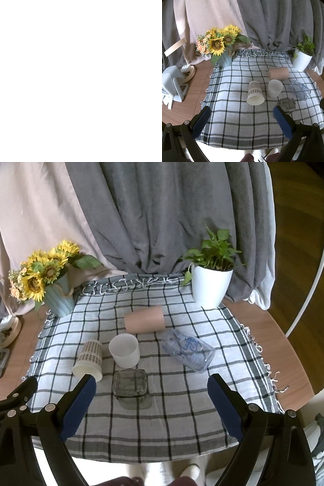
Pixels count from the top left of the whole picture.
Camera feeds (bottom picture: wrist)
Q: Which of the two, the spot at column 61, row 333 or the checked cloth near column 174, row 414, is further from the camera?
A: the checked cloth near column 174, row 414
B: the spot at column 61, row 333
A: B
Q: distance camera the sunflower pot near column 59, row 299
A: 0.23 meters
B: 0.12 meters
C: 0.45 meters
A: C
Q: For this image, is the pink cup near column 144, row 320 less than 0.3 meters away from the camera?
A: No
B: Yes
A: A
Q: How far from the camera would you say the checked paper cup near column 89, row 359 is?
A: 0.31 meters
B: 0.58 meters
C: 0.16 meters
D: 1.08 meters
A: A
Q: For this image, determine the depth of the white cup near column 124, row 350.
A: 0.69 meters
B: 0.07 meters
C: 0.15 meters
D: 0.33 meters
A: D
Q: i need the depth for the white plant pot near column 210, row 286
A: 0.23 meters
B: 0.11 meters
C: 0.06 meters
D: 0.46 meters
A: D
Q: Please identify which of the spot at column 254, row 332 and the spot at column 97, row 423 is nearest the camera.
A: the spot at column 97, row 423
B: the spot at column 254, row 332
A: A
